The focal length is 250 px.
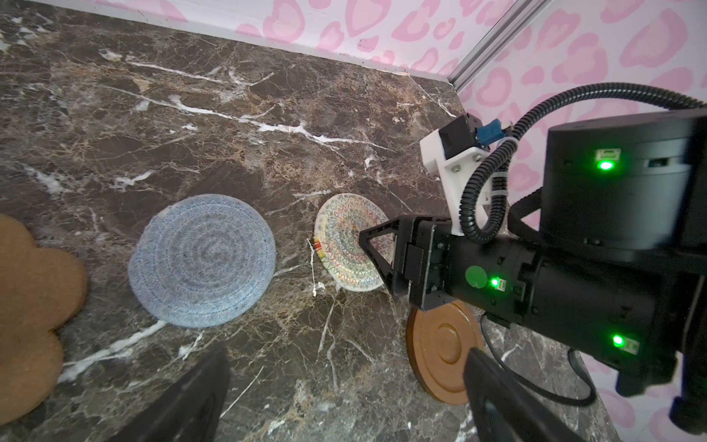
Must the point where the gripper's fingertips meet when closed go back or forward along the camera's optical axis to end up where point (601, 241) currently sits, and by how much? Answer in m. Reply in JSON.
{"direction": "forward", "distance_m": 0.024}

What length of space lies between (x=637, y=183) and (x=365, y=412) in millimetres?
242

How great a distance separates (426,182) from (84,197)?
379 mm

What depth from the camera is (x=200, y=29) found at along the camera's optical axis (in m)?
0.294

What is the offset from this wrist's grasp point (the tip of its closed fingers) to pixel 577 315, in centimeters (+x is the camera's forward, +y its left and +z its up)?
(4.0, -12.8, 0.3)

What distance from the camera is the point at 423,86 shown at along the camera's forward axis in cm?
47.4

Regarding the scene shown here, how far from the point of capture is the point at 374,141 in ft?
1.174

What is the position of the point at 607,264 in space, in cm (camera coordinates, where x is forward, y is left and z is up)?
(13.3, -14.2, -2.2)

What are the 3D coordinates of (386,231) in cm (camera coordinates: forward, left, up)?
(23.1, -3.9, -0.9)

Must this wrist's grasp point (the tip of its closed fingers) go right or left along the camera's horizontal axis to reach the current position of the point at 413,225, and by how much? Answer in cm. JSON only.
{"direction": "right", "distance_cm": 5.5}

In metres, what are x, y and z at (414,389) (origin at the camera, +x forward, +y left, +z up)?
(0.258, -0.074, -0.165)

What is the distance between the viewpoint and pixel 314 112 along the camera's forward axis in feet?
1.068

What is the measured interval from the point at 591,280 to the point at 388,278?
130 millimetres

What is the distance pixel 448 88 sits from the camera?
51.8cm

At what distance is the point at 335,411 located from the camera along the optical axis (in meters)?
0.217

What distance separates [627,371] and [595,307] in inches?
1.23

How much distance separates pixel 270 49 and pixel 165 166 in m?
0.206

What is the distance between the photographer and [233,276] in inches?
8.32

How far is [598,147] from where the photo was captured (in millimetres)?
111

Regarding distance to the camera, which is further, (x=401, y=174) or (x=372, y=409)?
(x=401, y=174)

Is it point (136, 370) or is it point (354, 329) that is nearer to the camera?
point (136, 370)

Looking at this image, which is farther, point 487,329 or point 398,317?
point 487,329

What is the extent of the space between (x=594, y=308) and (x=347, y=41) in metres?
0.441

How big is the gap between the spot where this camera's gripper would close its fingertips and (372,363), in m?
0.175

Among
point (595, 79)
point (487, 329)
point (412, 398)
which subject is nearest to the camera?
point (412, 398)

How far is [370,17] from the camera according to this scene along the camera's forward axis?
0.383 meters

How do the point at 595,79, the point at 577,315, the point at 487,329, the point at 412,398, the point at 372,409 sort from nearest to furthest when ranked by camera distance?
the point at 577,315, the point at 372,409, the point at 412,398, the point at 487,329, the point at 595,79
